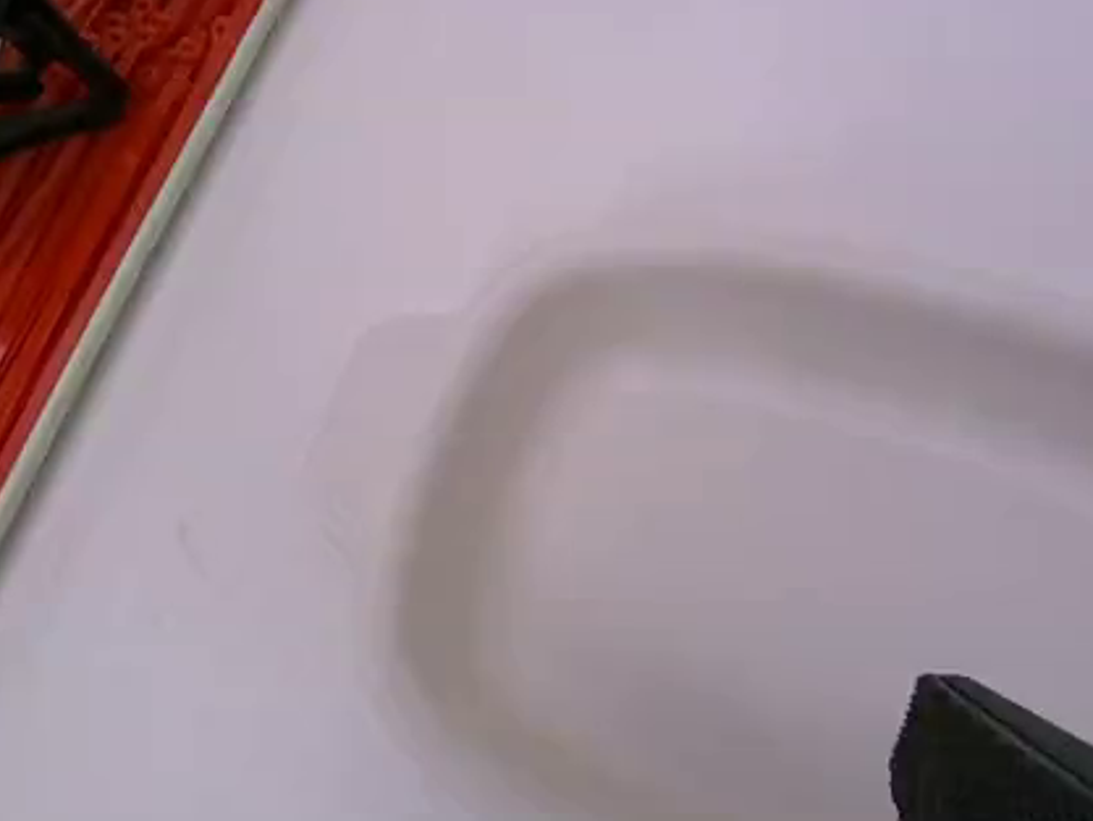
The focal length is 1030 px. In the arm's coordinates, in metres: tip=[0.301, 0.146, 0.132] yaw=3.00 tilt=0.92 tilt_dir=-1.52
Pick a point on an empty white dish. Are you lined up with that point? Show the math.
Empty white dish: at (470, 481)
Going straight down, the gripper lands at: (589, 802)
Offset right in the picture ≈ -0.022 m
Offset up in the picture ≈ 0.075 m
Picture right, in the arm's axes = (cos(yaw), sin(yaw)) = (cos(3.00), sin(3.00)) = (-0.990, 0.141)
Picture up, in the arm's axes = (-sin(yaw), cos(yaw)) = (-0.141, -0.990)
Move = offset right × picture right + offset up × picture up = -0.022 × (-0.990, 0.141) + 0.075 × (-0.141, -0.990) = (0.011, -0.077) m
Goal = tip + move = (0.301, 0.146) + (0.011, -0.077) = (0.312, 0.069) m
Distance to move = √(0.011² + (-0.077)²) = 0.078 m
Lined up (within 0.02 m)? 0.078 ≥ 0.02, so no
